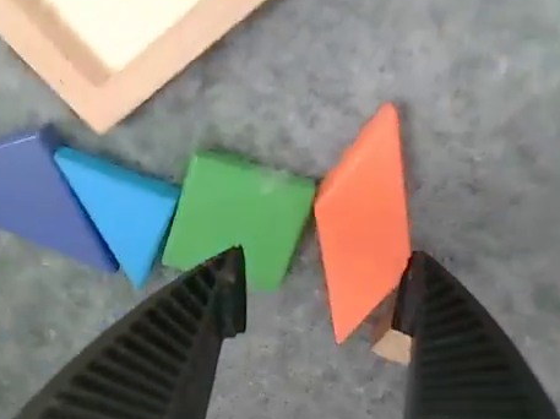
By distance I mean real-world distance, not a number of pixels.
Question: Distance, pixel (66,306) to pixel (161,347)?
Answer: About 4 inches.

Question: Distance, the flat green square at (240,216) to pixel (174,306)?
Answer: About 2 inches.

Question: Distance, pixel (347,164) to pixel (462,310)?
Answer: About 2 inches.

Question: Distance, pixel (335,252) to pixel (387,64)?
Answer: About 2 inches.

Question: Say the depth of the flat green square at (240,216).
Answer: About 6 inches.

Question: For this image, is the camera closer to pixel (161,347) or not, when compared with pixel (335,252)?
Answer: Yes.

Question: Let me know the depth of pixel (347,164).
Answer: About 6 inches.

